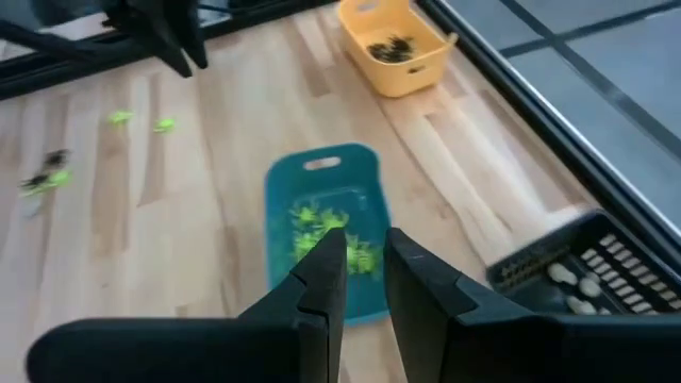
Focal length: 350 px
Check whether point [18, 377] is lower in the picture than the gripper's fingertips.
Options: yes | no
yes
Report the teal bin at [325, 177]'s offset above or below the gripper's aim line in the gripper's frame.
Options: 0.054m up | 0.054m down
0.054m down
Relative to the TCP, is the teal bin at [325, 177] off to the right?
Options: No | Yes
No
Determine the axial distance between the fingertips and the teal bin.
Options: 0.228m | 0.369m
0.228m
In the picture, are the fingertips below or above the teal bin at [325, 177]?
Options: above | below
below
